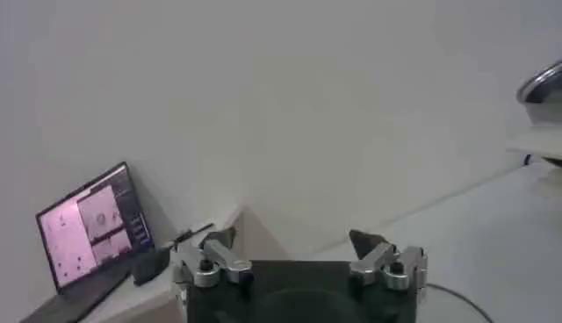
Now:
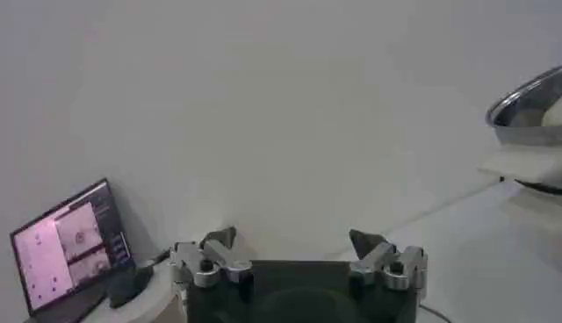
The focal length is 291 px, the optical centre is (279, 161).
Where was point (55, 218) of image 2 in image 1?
[77, 201]
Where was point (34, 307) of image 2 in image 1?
[61, 284]
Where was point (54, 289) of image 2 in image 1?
[78, 267]
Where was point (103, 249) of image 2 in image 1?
[123, 230]
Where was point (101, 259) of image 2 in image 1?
[122, 239]
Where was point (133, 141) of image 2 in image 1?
[150, 125]
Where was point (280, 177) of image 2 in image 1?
[296, 161]
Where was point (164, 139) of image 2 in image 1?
[181, 122]
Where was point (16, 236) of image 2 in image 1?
[41, 217]
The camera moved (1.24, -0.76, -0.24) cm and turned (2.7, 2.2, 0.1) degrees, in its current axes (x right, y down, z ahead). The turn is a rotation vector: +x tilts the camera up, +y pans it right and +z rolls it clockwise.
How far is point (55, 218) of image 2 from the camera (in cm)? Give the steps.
Same point in image 1: (77, 201)
Lens distortion: small
With the camera's turn undone = (77, 201) rotated by (-2.7, -2.2, -0.1) degrees = (58, 217)
Parallax in x = 58 - 55 = 3 px, too small to triangulate
Estimated depth ≈ 78.3 cm
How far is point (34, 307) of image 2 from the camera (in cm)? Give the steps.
Same point in image 1: (61, 284)
Lens distortion: small
With the camera's turn undone = (61, 284) rotated by (-2.7, -2.2, -0.1) degrees = (38, 305)
Parallax in x = 38 - 34 = 4 px, too small to triangulate
Estimated depth ≈ 77.0 cm
